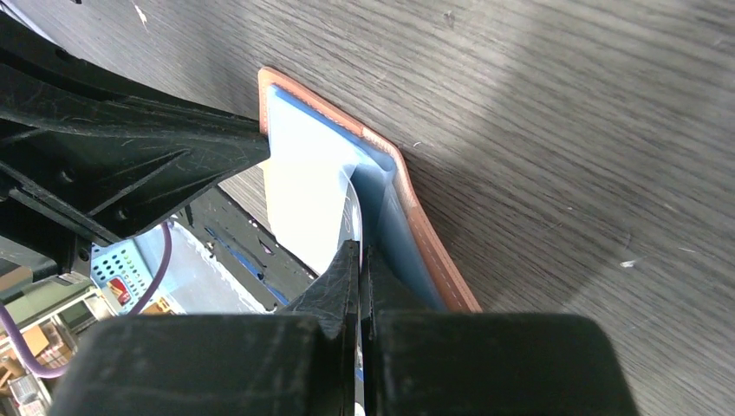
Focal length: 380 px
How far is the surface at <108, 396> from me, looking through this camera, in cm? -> 3.0 cm
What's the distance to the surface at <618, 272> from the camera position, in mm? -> 101 mm
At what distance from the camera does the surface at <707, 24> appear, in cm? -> 6.8 cm
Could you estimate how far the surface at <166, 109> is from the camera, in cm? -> 15.4 cm
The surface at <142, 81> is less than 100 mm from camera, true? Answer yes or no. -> No
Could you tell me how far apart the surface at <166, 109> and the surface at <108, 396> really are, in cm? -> 15.0 cm
